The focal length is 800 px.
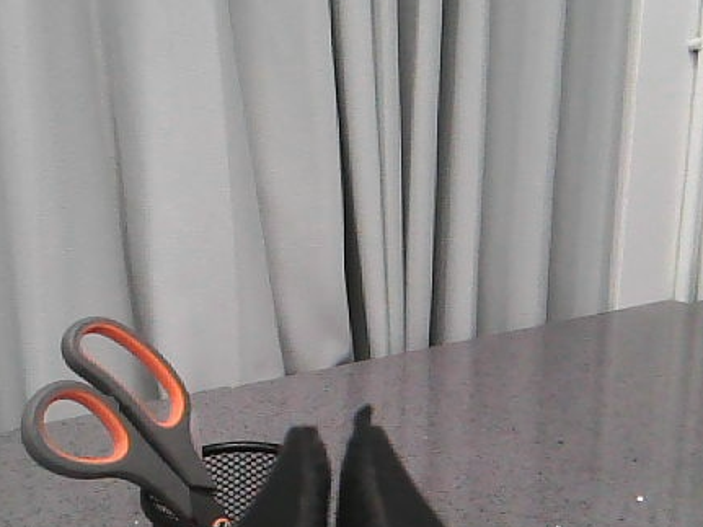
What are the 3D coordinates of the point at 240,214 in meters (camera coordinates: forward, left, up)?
(0.742, 0.103, 0.045)

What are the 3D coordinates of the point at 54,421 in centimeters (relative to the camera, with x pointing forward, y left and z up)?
(67.5, 24.9, -13.3)

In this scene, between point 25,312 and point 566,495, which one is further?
point 25,312

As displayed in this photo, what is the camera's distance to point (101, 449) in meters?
0.627

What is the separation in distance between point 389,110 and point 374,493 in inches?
30.31

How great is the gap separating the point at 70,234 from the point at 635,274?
0.747m

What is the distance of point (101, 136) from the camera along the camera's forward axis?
0.689 m

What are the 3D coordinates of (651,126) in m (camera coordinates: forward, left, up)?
(1.050, -0.387, 0.177)

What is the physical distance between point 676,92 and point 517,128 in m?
0.268

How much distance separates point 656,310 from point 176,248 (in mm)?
653

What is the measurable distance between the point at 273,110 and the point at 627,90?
48.2 cm

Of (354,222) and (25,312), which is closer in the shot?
(25,312)

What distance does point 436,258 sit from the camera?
36.48 inches

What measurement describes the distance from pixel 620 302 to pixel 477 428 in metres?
0.477

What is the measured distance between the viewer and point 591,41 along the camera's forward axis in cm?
97.5

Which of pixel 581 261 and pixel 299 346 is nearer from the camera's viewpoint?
pixel 299 346

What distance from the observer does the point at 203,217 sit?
72.0cm

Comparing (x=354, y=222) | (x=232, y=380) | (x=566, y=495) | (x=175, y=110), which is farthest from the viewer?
(x=354, y=222)

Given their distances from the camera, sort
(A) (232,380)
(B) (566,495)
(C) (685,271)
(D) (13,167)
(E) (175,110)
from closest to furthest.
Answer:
(B) (566,495), (D) (13,167), (E) (175,110), (A) (232,380), (C) (685,271)

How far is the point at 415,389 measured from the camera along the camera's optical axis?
768mm

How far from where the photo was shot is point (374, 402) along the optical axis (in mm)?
735

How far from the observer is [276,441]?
65.1cm

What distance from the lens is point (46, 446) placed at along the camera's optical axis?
33.8 cm
